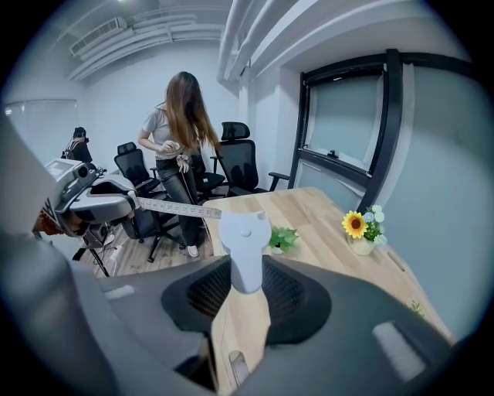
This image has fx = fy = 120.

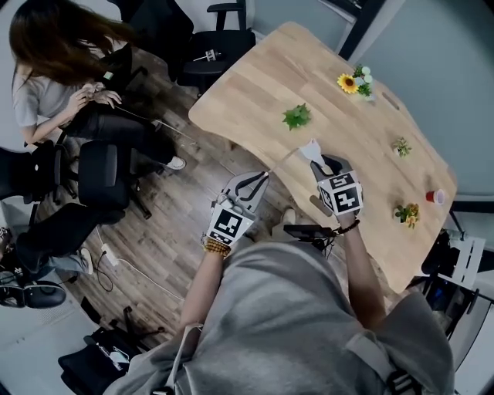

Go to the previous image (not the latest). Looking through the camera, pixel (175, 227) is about 56.7 inches away.
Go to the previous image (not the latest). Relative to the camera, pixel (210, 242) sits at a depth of 50.5 inches.
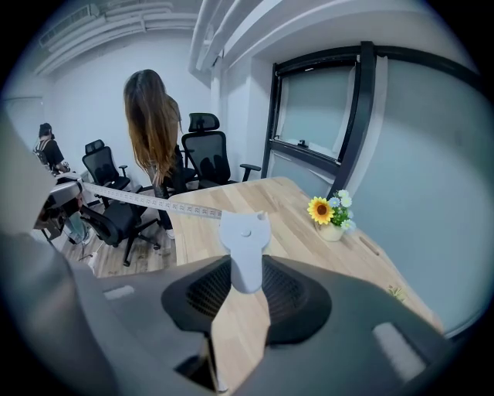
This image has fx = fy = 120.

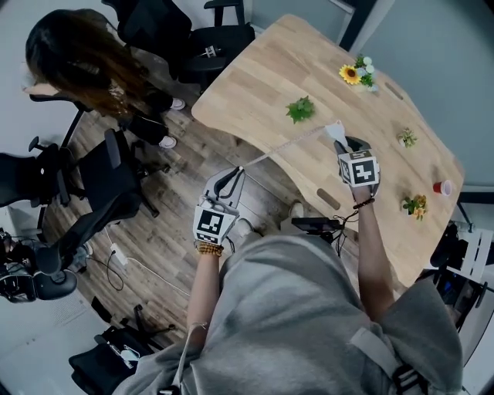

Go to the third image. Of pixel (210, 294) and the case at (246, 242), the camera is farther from the case at (246, 242).
